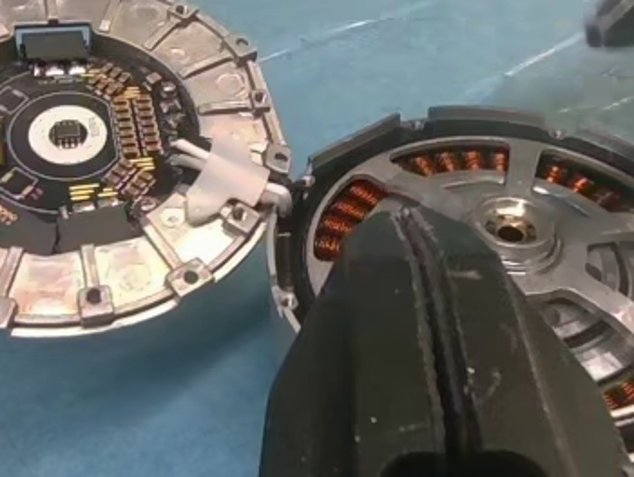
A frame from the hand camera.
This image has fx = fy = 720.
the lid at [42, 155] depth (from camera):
14.0 centimetres
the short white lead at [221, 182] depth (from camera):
14.3 centimetres
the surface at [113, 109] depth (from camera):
15.0 centimetres
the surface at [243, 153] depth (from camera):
14.7 centimetres
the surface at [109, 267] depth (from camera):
12.7 centimetres
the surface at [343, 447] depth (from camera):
6.0 centimetres
